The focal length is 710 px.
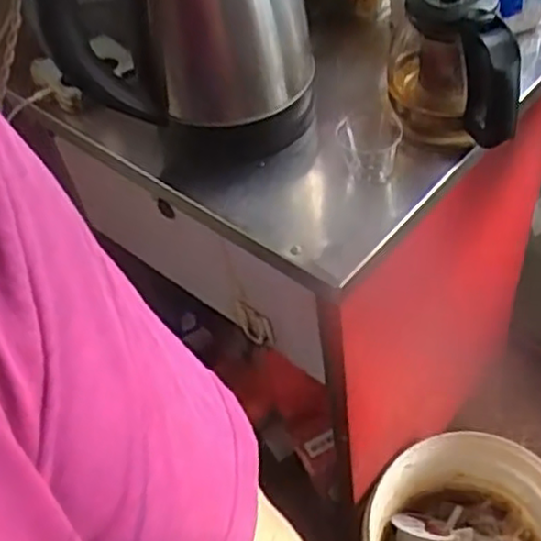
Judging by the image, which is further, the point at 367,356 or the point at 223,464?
the point at 367,356

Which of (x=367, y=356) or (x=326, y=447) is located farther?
(x=326, y=447)

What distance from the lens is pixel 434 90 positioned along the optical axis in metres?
0.621

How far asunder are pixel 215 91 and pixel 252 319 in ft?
0.773

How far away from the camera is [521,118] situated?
2.244ft

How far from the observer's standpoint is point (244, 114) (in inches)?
24.50

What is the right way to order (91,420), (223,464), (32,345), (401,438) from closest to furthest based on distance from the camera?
(32,345)
(91,420)
(223,464)
(401,438)

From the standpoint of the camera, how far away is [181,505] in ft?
0.936

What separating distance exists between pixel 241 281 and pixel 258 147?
0.441 feet

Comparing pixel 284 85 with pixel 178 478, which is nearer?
pixel 178 478

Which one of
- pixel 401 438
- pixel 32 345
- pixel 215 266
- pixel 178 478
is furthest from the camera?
pixel 401 438

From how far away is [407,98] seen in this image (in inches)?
25.44

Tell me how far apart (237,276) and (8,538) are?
1.548ft

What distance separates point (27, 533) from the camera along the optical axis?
231 millimetres

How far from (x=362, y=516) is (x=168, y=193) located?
1.759ft

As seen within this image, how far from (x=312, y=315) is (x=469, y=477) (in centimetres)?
52.3

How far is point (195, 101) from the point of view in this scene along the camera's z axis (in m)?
0.618

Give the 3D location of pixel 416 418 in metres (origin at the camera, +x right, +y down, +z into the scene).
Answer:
(0.191, 0.193, 0.915)

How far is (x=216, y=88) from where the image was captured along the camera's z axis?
0.612m

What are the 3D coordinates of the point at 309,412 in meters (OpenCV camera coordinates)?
(0.054, 0.192, 0.968)

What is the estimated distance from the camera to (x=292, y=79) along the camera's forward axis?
634 mm

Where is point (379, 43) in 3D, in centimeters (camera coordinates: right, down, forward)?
(12.1, -25.2, 76.8)

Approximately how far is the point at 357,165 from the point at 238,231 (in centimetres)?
12.2
